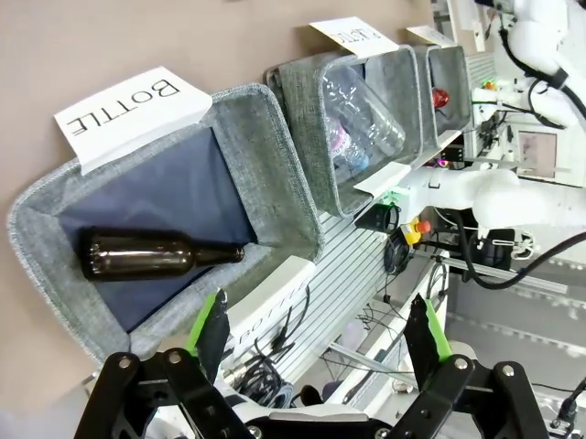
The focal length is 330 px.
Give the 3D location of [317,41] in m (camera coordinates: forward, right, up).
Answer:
(0.486, 0.040, 0.299)

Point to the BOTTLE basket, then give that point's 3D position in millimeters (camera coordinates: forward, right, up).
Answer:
(293, 175), at (372, 1, 56)

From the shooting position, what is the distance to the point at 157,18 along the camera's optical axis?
0.993 feet

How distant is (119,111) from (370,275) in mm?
921

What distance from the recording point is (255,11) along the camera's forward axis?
391mm

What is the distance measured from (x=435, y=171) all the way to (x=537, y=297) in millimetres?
2503

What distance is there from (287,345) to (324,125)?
58.3 centimetres

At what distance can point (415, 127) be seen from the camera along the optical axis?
59.9 cm

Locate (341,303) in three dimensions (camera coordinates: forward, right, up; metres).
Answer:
(0.945, 0.143, -0.230)

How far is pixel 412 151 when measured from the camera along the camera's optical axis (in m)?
0.616

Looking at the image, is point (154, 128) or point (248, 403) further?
point (248, 403)

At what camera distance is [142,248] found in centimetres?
30.8

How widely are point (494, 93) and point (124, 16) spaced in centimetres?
185.4

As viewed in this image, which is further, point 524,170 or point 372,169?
point 524,170

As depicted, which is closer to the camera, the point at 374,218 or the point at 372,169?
the point at 372,169

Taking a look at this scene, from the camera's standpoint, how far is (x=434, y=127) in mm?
623

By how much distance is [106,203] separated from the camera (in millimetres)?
311

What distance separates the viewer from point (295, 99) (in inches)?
16.06
